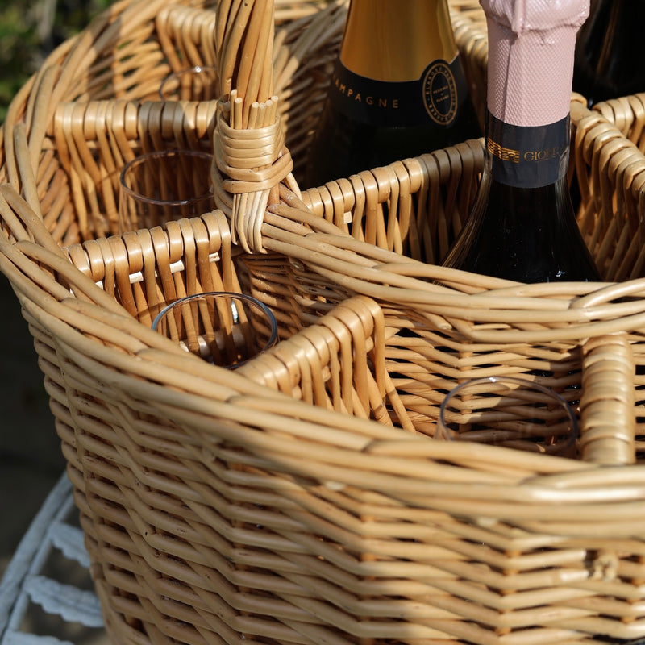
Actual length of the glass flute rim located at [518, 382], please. 50 mm
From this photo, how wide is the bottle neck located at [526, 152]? 35 mm
